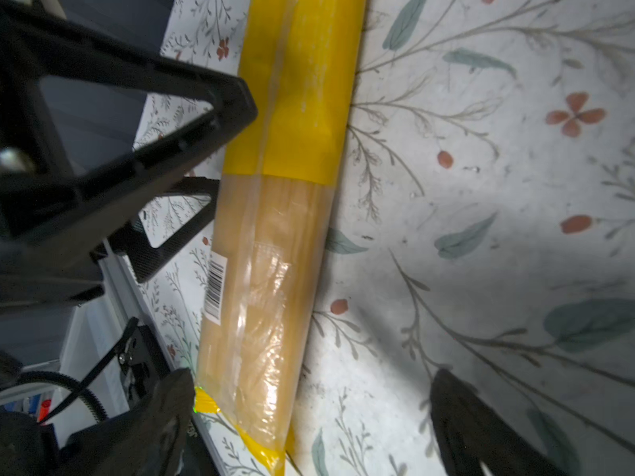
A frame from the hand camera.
### Determine the distance from the point at (406,373) to the point at (104,22). Measure in m.
0.437

### Determine the distance from the point at (279,38) to the point at (255,42). Measure in m.
0.016

### Determine the distance from the point at (328,409) to the point at (208,313). Measure in m.
0.082

